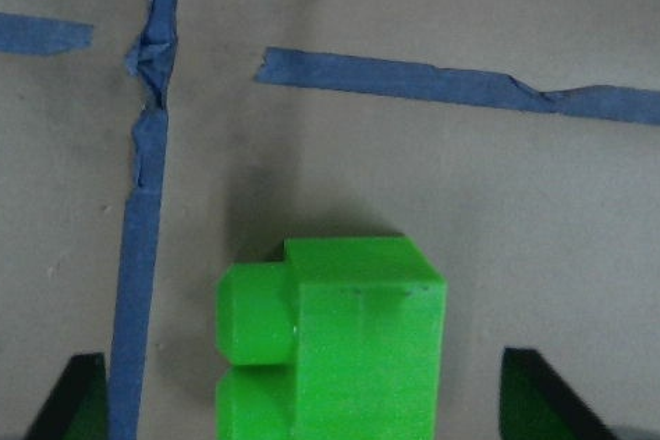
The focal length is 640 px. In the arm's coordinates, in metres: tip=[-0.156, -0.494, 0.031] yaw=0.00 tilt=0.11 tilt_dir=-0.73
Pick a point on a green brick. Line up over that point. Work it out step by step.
Green brick: at (361, 355)
Spot straight below the gripper: (300, 366)
Gap right in the picture ≈ 0.015 m
Gap up in the picture ≈ 0.002 m
Picture right, in the arm's axes = (cos(yaw), sin(yaw)) = (cos(0.00), sin(0.00)) = (1.000, 0.000)
Picture up, in the arm's axes = (-sin(yaw), cos(yaw)) = (0.000, 1.000)
Move = gap right * picture right + gap up * picture up = 0.015 * (1.000, 0.000) + 0.002 * (0.000, 1.000) = (0.015, 0.002) m
Target = tip + move = (-0.156, -0.494) + (0.015, 0.002) = (-0.141, -0.492) m
Distance to move = sqrt(0.015^2 + 0.002^2) = 0.015 m
Lined up before moving (within 0.02 m)? 0.015 < 0.02, so yes
